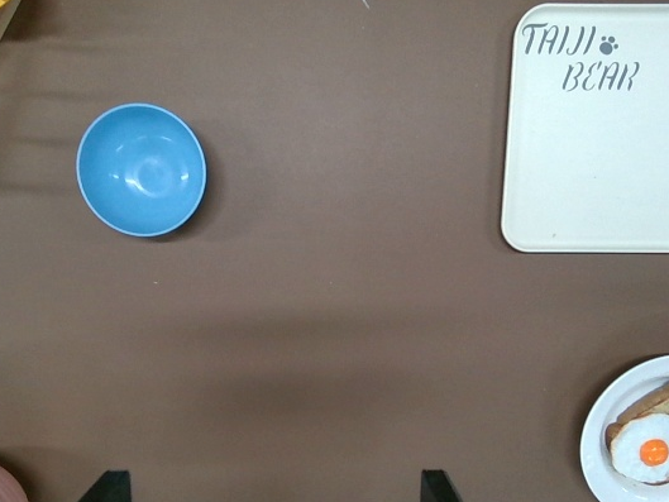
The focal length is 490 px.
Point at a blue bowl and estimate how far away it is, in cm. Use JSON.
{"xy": [141, 157], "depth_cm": 53.9}
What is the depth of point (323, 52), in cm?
53.2
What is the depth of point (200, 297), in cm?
57.9
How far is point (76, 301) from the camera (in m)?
0.58
